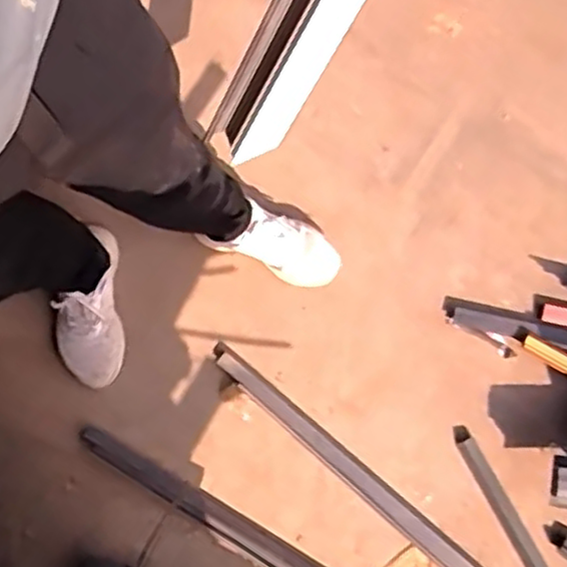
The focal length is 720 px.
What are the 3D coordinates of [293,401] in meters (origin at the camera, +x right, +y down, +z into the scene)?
(0.019, 0.216, 1.334)

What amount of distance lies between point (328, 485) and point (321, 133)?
67.5 centimetres

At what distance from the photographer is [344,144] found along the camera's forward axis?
1443 millimetres

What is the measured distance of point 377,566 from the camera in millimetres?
1283

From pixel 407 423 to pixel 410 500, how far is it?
13.6 centimetres

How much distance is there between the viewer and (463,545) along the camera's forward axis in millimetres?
1294

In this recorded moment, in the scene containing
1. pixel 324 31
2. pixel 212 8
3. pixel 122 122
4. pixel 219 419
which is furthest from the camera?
pixel 212 8

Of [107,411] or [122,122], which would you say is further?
[107,411]

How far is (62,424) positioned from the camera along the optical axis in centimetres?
134.7

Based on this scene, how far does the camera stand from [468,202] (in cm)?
143.5

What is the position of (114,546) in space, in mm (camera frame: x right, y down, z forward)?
(-297, 465, 1294)

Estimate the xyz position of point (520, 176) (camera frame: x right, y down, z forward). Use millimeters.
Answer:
(476, -214, 1437)

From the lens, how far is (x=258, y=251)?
1.291 meters

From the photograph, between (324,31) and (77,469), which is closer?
(324,31)

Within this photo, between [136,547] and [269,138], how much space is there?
0.771m

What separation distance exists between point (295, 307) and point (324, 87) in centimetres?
45.2

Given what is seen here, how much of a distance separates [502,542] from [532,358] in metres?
0.334

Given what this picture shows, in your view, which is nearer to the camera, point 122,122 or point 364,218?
point 122,122

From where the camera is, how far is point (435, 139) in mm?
1469

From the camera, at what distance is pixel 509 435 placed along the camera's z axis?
1.377m

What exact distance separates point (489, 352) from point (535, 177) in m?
0.372

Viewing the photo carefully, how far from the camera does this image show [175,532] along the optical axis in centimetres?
130.0

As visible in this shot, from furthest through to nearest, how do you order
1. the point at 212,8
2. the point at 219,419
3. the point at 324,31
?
the point at 212,8
the point at 219,419
the point at 324,31
